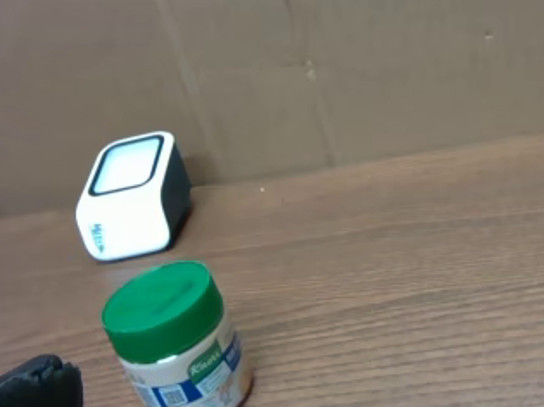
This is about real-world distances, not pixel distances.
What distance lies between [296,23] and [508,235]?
315 millimetres

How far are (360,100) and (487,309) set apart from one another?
1.028 feet

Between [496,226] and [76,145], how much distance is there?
1.760ft

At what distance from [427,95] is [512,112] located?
0.304ft

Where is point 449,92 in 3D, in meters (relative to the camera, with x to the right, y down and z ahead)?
(0.190, -0.119, 0.574)

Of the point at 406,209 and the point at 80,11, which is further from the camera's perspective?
the point at 80,11

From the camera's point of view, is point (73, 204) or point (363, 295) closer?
point (363, 295)

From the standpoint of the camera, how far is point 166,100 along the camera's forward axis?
0.681 metres

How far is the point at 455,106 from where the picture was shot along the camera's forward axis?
0.580m

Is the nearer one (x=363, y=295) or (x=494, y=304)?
(x=494, y=304)

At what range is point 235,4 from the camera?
0.597 metres

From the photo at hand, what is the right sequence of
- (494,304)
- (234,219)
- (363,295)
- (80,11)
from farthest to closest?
(80,11) > (234,219) > (363,295) > (494,304)

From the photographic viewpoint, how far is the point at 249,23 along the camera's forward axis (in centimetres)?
60.2

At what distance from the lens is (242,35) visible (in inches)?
24.06

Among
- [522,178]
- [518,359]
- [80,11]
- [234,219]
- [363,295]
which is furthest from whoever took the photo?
[80,11]

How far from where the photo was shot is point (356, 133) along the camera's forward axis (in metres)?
0.629

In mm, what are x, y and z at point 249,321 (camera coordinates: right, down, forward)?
(-15, 90, 439)

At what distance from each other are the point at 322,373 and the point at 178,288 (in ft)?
0.349

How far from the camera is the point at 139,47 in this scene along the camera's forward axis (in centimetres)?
65.6

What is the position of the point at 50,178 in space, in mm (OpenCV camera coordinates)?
(-285, -34, 794)

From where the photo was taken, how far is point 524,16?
514 millimetres

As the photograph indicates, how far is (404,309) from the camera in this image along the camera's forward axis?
0.389 metres

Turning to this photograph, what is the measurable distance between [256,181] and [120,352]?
1.207ft
